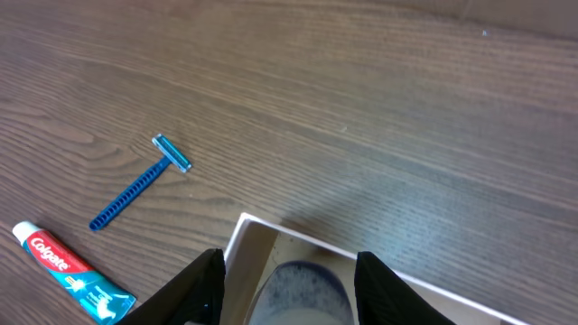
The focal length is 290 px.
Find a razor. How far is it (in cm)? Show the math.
Location: (173, 157)
Endpoints: (94, 230), (176, 148)
Size in the image = sqrt((176 - 94)^2 + (230 - 148)^2) = 116 px
Real size ≈ 11.4 cm
Distance from the camera = focal length * real size / size in the image = 290 * 11.4 / 116 = 28.5 cm
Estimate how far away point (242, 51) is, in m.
0.329
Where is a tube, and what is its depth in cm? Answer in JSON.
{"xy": [105, 301], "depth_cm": 25.9}
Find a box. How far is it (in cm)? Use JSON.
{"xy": [256, 246], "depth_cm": 20.1}
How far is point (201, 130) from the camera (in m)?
0.308
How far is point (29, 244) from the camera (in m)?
0.276
